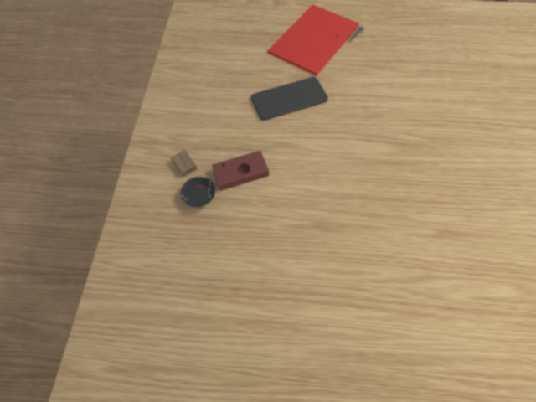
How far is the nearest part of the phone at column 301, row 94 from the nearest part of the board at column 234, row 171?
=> 3.2 in
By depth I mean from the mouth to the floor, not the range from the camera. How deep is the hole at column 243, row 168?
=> 0.6 in
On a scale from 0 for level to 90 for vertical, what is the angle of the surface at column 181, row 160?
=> 0 deg
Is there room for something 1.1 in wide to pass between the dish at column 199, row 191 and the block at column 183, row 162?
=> No
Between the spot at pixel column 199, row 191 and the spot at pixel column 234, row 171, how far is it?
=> 2.7 in
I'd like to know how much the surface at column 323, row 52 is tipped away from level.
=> 0 deg
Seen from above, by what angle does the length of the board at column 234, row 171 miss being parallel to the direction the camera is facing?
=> 72 deg
